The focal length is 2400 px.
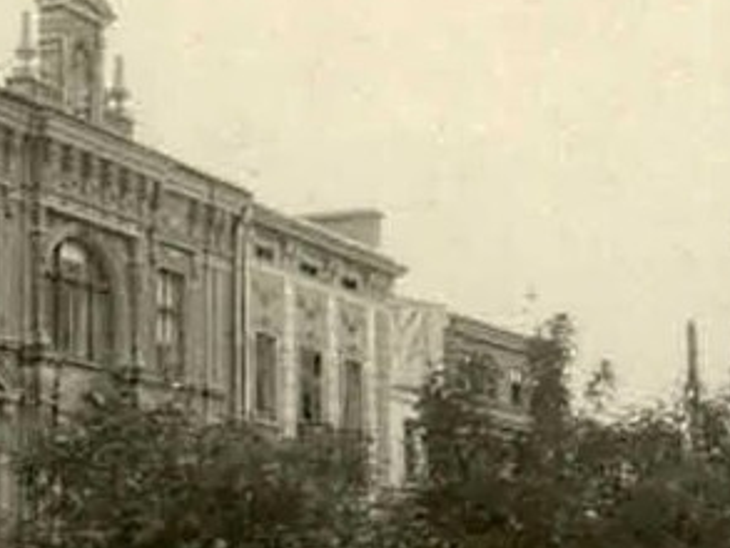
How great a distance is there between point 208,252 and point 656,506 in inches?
845

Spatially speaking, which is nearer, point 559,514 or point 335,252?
point 559,514

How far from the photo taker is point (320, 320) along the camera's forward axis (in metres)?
52.2

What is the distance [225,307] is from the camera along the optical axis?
156ft

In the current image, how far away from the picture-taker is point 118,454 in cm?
3210

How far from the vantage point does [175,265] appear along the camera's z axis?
46.0m

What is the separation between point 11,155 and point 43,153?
829 mm

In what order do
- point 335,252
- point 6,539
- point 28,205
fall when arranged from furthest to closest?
1. point 335,252
2. point 28,205
3. point 6,539

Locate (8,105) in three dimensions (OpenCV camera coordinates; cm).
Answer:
(-590, -278, 4044)

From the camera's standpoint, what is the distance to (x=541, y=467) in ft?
88.1

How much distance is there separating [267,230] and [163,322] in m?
5.00

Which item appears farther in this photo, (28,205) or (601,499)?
(28,205)

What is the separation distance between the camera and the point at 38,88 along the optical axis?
42.2 meters

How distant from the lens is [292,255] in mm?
50912

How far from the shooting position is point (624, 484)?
27343mm

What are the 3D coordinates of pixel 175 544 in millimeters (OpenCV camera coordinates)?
(-2421, 3460, 30811)

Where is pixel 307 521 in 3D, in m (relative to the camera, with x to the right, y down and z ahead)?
(-0.74, 3.19, 30.90)

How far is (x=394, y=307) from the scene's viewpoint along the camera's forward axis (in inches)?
2353

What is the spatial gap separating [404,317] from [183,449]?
29.6m

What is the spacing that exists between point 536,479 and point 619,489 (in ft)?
3.68

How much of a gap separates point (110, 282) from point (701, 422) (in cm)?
1347

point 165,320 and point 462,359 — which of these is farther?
point 165,320

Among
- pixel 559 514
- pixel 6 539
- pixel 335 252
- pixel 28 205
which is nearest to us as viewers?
pixel 559 514
